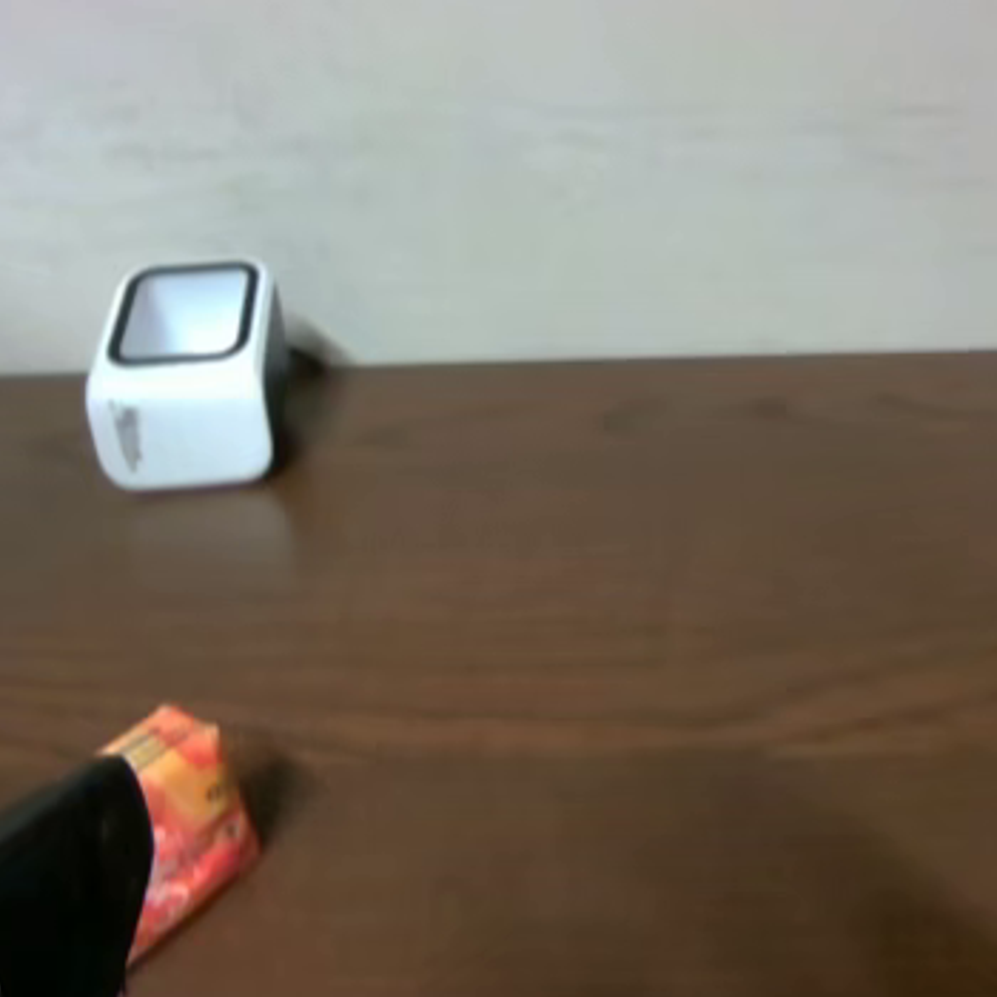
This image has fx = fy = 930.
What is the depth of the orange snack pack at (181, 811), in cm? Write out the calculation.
True span ≈ 5.8 cm
Endpoints: (169, 706), (194, 910)
Span in the image = sqrt((194 - 169)^2 + (910 - 706)^2) = 206 px
Distance from the camera = focal length * true span / span in the image = 930 * 5.8 / 206 = 26.2 cm
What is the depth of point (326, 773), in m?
0.308
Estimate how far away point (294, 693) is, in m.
0.342
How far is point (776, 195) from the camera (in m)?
0.536
